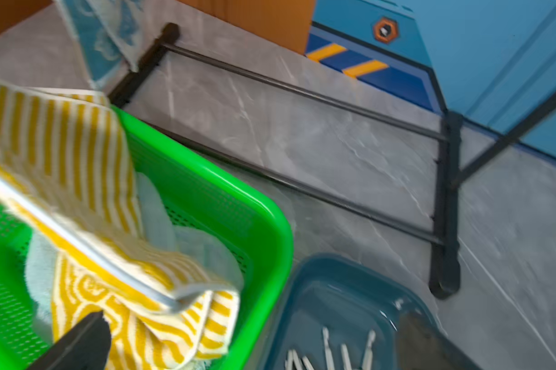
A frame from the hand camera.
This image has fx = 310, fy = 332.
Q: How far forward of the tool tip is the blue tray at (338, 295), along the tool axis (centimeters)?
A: 21.4
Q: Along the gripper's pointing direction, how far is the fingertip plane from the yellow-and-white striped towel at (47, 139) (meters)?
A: 0.236
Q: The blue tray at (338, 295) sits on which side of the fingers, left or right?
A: right
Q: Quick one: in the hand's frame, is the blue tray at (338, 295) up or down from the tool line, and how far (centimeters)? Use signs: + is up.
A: -23.9
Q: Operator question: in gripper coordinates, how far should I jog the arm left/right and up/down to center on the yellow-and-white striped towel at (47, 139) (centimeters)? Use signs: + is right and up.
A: -22.3, -4.5
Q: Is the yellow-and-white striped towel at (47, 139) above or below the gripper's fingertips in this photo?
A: above
